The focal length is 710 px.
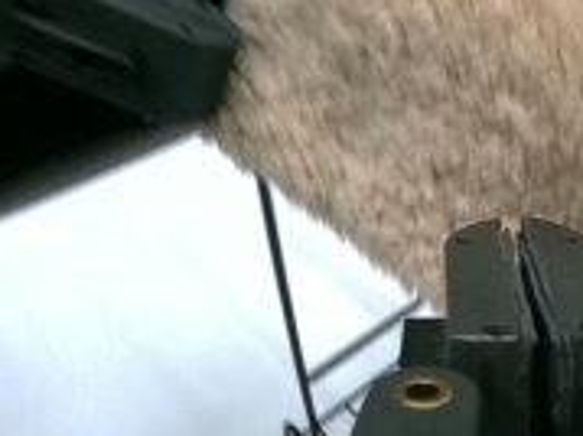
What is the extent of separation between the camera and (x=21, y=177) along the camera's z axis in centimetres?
174.6

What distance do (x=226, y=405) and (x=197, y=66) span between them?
281mm

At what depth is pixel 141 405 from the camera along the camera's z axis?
0.412m

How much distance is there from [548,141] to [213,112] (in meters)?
0.078

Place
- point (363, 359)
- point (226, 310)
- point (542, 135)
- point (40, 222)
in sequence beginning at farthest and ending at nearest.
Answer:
1. point (40, 222)
2. point (226, 310)
3. point (363, 359)
4. point (542, 135)

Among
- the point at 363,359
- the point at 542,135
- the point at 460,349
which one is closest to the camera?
the point at 460,349

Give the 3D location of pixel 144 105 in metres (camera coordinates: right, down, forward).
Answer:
(-0.030, -0.024, 0.163)

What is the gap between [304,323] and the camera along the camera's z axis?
438 mm

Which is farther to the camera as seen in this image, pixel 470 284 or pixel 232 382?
pixel 232 382

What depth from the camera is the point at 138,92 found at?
161 mm

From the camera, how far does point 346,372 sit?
1.324 feet

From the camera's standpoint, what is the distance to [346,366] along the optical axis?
1.337 feet

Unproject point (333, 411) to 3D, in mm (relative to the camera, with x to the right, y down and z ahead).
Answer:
(24, 104, 384)

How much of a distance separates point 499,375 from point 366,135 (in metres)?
0.089

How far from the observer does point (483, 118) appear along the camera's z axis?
137mm

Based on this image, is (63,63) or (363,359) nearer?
(63,63)

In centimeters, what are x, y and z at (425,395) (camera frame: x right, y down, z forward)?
(1.3, 1.7, 6.8)

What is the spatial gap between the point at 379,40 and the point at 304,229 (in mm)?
360

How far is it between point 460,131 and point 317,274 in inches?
13.16

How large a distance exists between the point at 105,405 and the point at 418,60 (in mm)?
329

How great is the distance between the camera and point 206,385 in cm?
41.5

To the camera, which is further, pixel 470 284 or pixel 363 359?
pixel 363 359

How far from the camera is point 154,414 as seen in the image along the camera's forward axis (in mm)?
405
